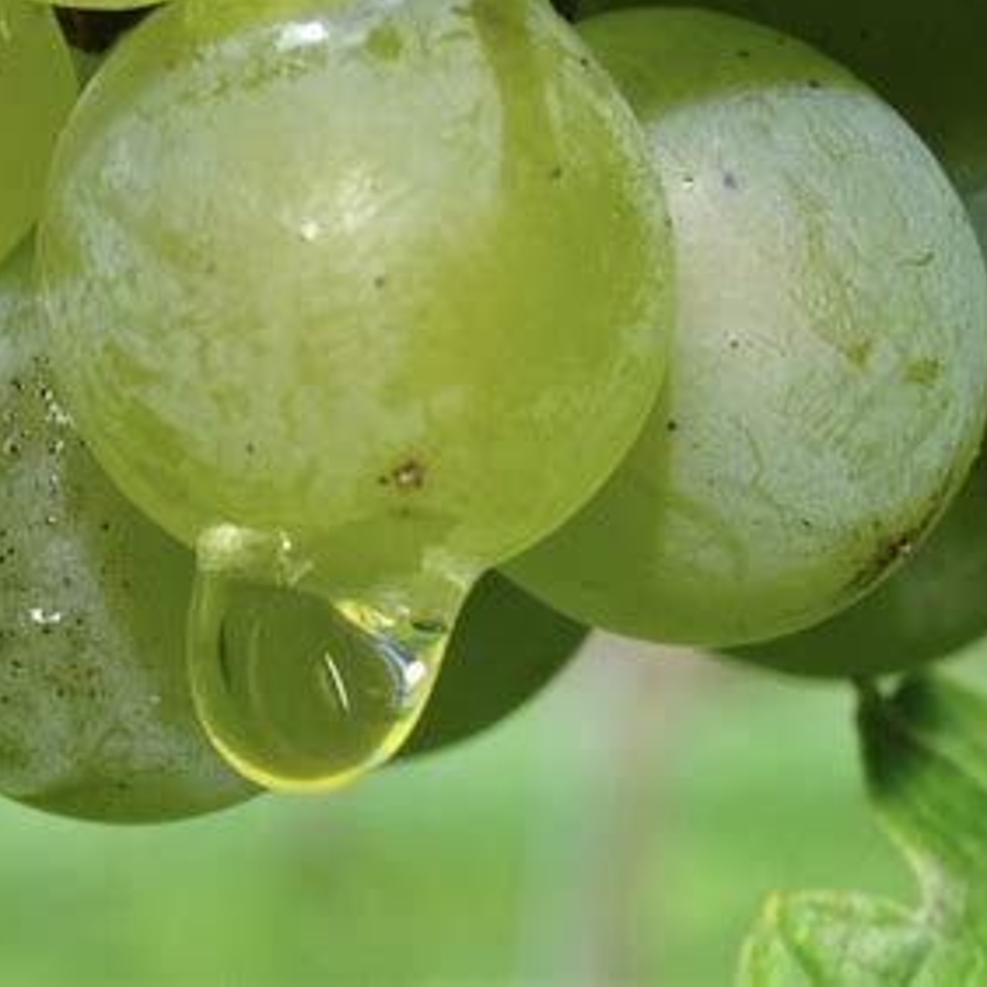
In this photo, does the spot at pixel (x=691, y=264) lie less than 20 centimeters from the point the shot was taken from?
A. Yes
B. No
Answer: A
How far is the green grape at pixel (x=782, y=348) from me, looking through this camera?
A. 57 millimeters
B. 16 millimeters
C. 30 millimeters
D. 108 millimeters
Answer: D
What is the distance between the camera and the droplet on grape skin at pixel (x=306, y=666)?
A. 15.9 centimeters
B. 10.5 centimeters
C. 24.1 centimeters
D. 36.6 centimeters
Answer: B
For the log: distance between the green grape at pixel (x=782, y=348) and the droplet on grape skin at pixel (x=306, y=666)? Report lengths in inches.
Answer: 0.6 inches
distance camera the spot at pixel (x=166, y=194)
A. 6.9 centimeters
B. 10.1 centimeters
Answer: B
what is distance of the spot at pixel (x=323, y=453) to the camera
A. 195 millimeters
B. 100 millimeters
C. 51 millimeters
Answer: B
